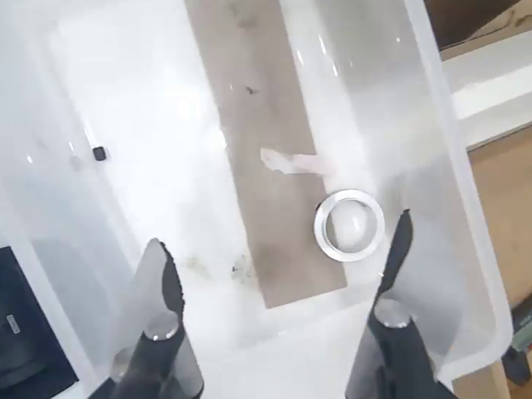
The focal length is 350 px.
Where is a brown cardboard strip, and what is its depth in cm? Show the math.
Pixel: (258, 114)
Opposite edges: (225, 152), (311, 131)
Size in the image = sqrt((311 - 225)^2 + (152 - 131)^2) = 89 px
Real size: about 6.0 cm
Depth = focal length * real size / size in the image = 350 * 6.0 / 89 = 23.6 cm
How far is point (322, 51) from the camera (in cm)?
22.8
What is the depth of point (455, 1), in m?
0.191
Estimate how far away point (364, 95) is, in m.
0.216
